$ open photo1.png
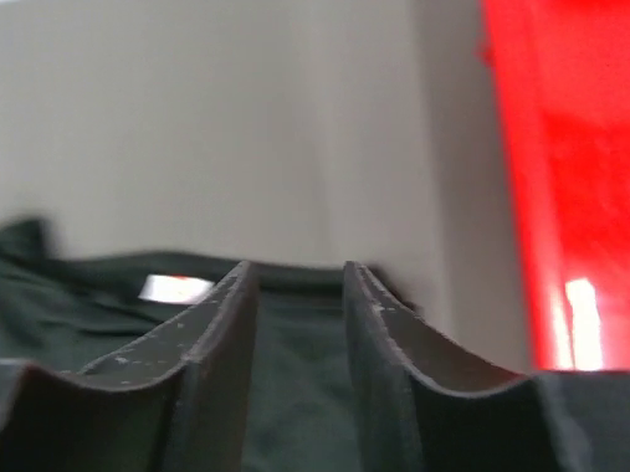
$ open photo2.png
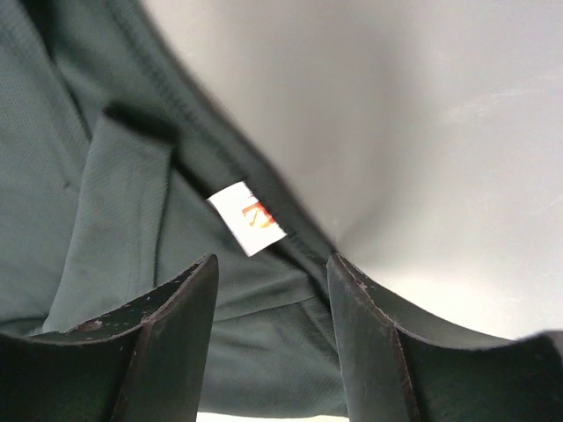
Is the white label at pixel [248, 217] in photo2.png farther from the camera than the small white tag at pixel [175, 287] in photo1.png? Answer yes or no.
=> no
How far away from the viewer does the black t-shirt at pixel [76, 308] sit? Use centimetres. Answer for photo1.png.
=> 27.9 centimeters
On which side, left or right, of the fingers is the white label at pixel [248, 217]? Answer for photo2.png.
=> left
